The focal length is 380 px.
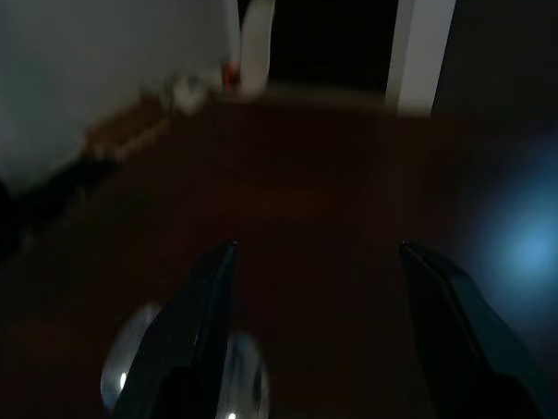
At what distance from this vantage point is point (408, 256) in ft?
0.338

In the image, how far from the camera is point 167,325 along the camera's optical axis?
76mm

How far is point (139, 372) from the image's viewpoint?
7.1cm

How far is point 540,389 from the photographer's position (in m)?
0.071

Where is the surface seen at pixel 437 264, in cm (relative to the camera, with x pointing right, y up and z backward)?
(3.8, -1.3, -9.0)

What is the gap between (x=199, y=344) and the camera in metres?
0.070

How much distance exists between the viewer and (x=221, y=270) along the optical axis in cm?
9.0

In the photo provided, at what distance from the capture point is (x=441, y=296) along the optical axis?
0.082m

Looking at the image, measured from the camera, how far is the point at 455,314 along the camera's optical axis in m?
0.077

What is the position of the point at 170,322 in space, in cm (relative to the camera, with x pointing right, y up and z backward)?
(-2.2, -2.3, -7.6)

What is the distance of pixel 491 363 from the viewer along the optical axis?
0.070 metres

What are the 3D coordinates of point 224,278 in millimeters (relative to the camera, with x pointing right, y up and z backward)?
(-13, -16, -89)
